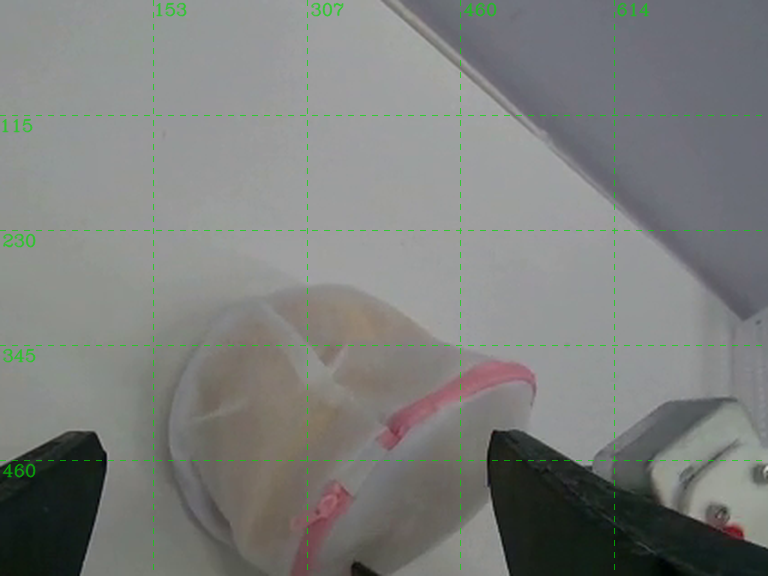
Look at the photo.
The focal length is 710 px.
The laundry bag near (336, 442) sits 16.0 cm from the gripper's fingertips.
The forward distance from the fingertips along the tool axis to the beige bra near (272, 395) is 11.7 cm.
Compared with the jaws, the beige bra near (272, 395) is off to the left.
